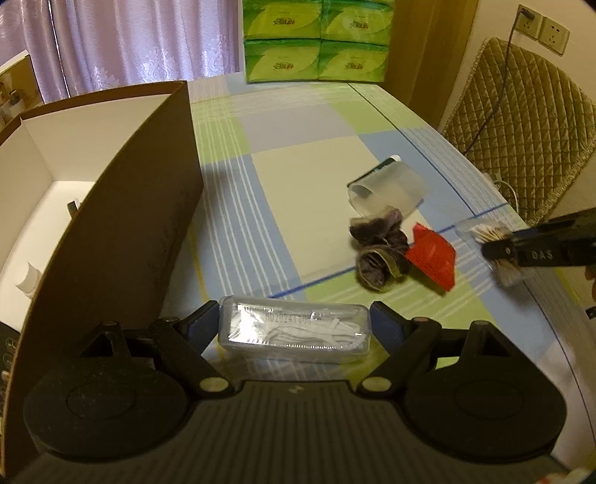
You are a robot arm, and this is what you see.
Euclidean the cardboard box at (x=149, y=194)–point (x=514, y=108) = 33 inches
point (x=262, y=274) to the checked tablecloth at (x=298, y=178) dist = 5 inches
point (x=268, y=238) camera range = 10 inches
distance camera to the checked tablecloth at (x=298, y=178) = 11 inches
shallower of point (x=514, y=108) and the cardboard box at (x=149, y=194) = The cardboard box at (x=149, y=194)
